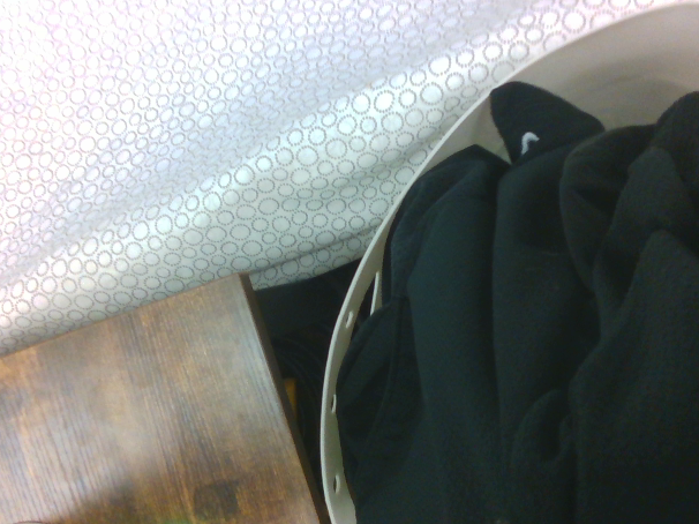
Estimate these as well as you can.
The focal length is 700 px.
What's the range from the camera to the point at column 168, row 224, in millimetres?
Around 596 millimetres
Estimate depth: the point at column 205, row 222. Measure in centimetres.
Around 59.0 centimetres
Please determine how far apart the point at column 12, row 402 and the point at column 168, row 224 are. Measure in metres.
Around 0.191 metres
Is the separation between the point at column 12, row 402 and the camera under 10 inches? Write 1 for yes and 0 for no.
0
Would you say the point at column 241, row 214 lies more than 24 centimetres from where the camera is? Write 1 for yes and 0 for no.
1
